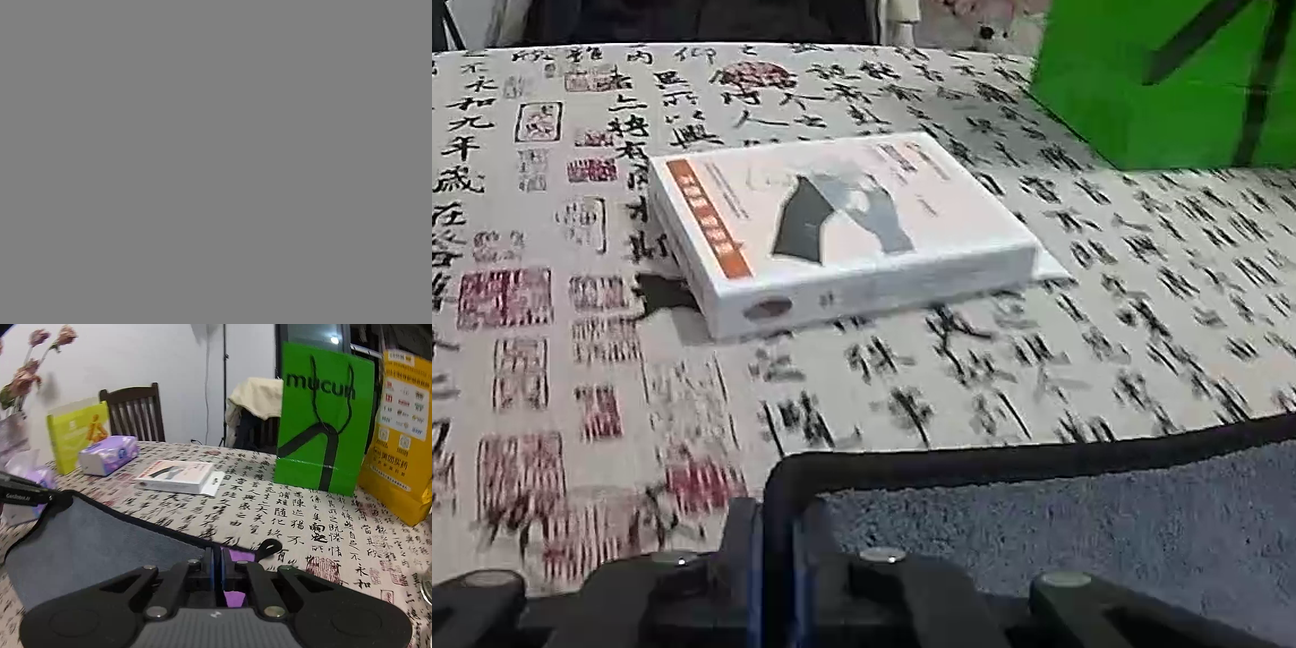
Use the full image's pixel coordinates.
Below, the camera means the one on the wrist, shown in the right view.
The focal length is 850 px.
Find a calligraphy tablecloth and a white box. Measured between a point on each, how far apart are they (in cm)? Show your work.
Calligraphy tablecloth: at (512, 350), depth: about 27.3 cm
White box: at (839, 225), depth: about 31.0 cm
Gap in the image plane: about 12.0 cm
Depth gap = 31.0 - 27.3 = 3.7 cm
Total distance = sqrt(gap in the image plane^2 + depth gap^2) = sqrt(12.0^2 + 3.7^2) = 12.6 cm
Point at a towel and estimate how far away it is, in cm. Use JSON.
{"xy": [1177, 563], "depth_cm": 21.8}
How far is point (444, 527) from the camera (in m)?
0.21
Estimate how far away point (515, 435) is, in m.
0.24
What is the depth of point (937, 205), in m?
0.33
